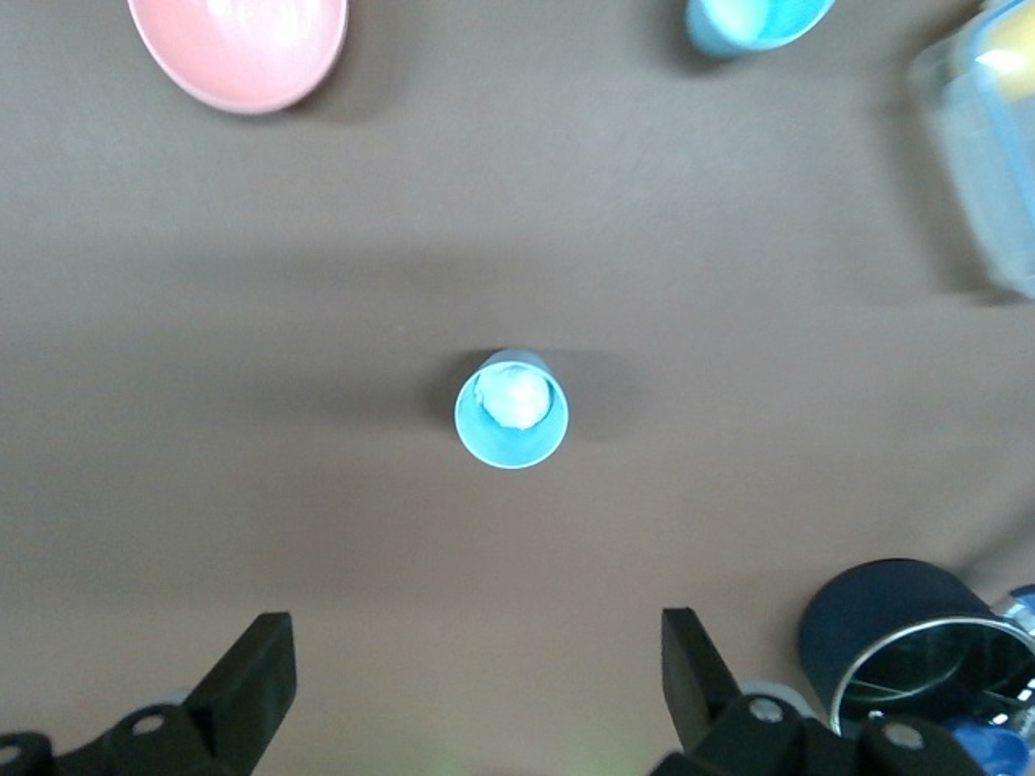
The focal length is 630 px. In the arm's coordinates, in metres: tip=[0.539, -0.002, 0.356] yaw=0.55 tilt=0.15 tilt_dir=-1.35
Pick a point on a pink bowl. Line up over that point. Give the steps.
Pink bowl: pixel (243, 55)
Spot straight below the gripper: (522, 362)
Offset right in the picture ~ -0.187 m
Offset up in the picture ~ 0.214 m
Picture right, in the arm's axes = (cos(yaw), sin(yaw)) = (cos(0.55), sin(0.55)) = (0.853, 0.523)
Picture up, in the arm's axes = (-sin(yaw), cos(yaw)) = (-0.523, 0.853)
Move = offset right * picture right + offset up * picture up = -0.187 * (0.853, 0.523) + 0.214 * (-0.523, 0.853) = (-0.271, 0.085) m
Goal = tip + move = (0.539, -0.002) + (-0.271, 0.085) = (0.268, 0.083) m
Distance to move = sqrt((-0.271)**2 + 0.085**2) = 0.284 m
Already lined up (within 0.02 m)? 0.284 >= 0.02, so no
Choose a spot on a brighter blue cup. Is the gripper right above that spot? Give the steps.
Brighter blue cup: pixel (511, 404)
Spot straight below the gripper: (522, 362)
Offset right in the picture ~ -0.009 m
Offset up in the picture ~ -0.036 m
Picture right, in the arm's axes = (cos(yaw), sin(yaw)) = (cos(0.55), sin(0.55)) = (0.853, 0.523)
Picture up, in the arm's axes = (-sin(yaw), cos(yaw)) = (-0.523, 0.853)
Move = offset right * picture right + offset up * picture up = -0.009 * (0.853, 0.523) + (-0.036) * (-0.523, 0.853) = (0.011, -0.035) m
Goal = tip + move = (0.539, -0.002) + (0.011, -0.035) = (0.550, -0.037) m
Distance to move = sqrt(0.011**2 + (-0.035)**2) = 0.037 m
Lined up (within 0.02 m)? 0.037 >= 0.02, so no
